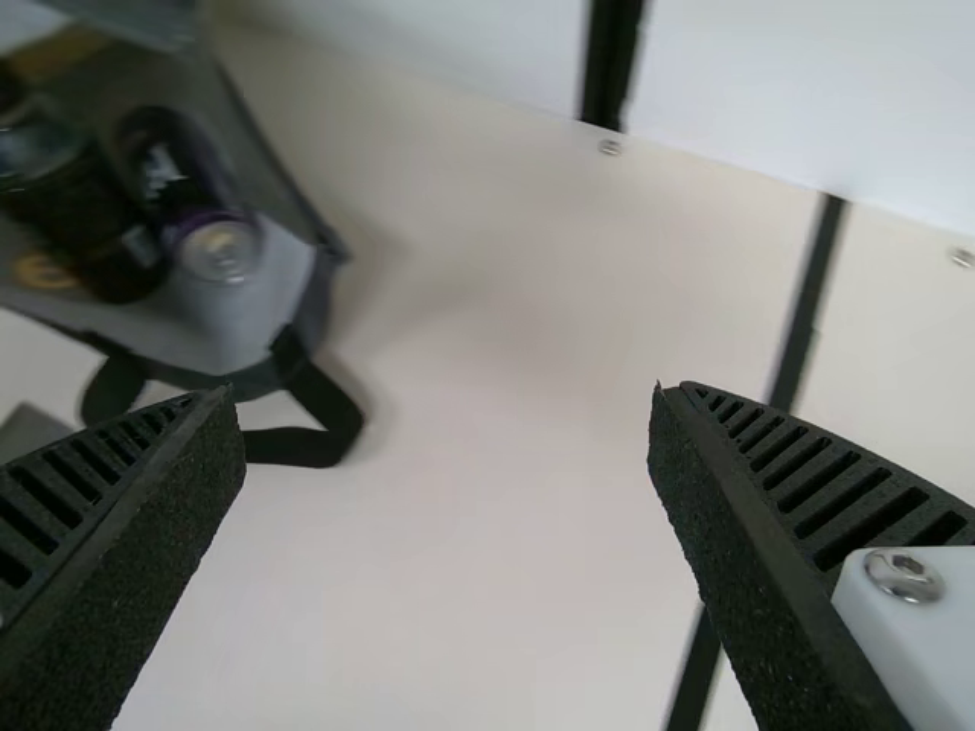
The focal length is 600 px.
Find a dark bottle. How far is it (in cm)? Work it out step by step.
Position in the image: (63, 189)
Opposite edges: (28, 225), (101, 151)
Apparent size = √((101 − 28)² + (225 − 151)²) = 104 px
Real size ≈ 6.0 cm
Depth = focal length × real size / apparent size = 600 × 6.0 / 104 = 34.6 cm
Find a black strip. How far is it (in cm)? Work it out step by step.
Position in the image: (611, 34)
Opposite edges: (587, 58), (631, 65)
Apparent size = √((631 − 587)² + (65 − 58)²) = 45 px
Real size ≈ 3.1 cm
Depth = focal length × real size / apparent size = 600 × 3.1 / 45 = 41.3 cm
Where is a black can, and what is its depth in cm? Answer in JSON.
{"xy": [201, 217], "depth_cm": 37.6}
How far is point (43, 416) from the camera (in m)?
0.40
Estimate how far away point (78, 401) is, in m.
0.40
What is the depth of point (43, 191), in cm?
33.5
